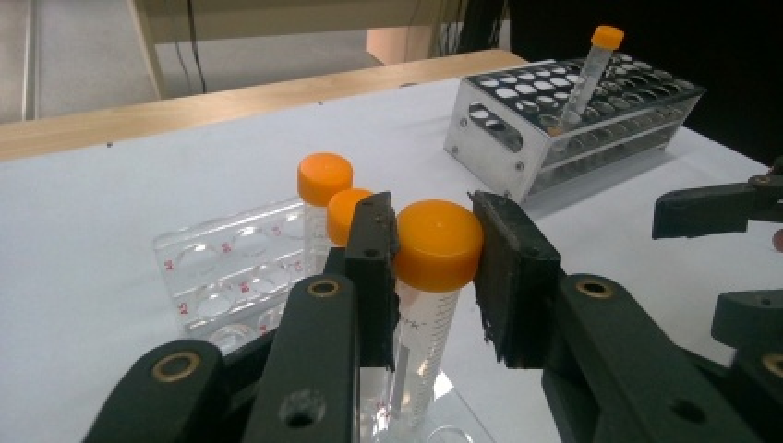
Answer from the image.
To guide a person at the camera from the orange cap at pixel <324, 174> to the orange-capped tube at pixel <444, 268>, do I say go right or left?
right
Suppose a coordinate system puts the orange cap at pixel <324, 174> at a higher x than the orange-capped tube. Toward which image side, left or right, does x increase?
left
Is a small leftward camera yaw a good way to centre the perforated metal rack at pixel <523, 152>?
no
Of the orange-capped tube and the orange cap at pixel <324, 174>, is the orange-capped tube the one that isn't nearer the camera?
no
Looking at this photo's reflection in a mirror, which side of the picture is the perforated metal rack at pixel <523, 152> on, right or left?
left
